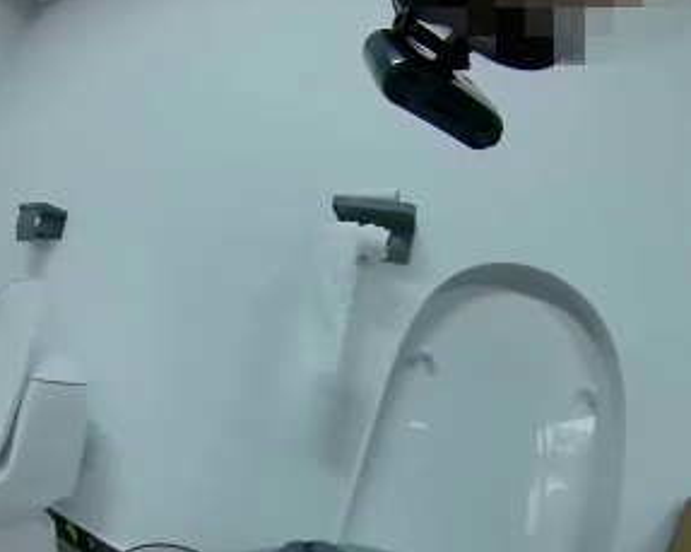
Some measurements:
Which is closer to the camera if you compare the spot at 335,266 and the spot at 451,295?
spot at 451,295
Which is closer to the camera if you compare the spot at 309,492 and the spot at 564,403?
spot at 564,403
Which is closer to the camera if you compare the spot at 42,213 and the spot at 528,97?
spot at 528,97
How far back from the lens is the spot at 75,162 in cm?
109.3
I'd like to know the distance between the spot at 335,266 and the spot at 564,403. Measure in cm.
44.3
